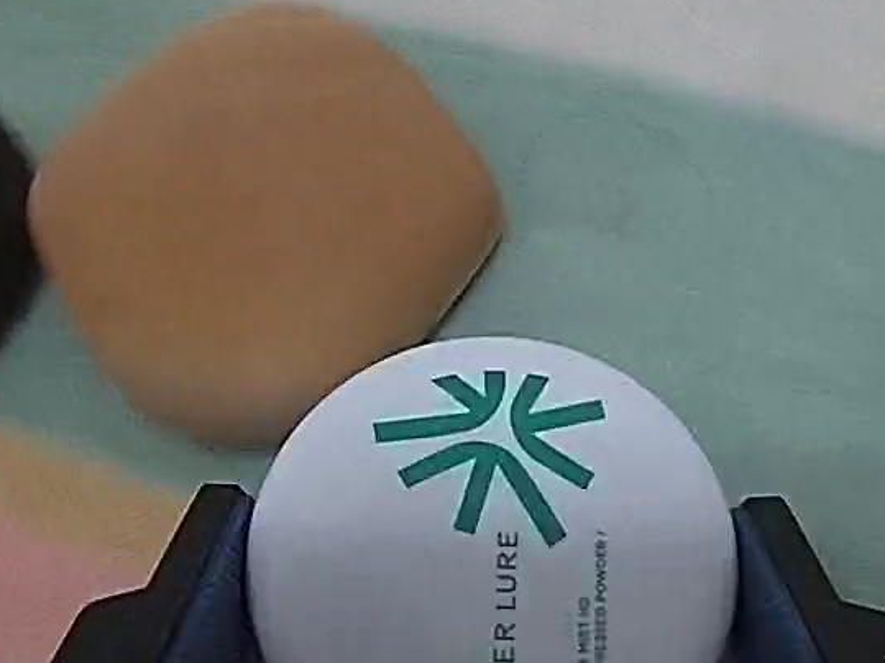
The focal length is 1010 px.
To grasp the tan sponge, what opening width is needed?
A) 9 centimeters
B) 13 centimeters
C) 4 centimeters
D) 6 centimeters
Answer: D) 6 centimeters
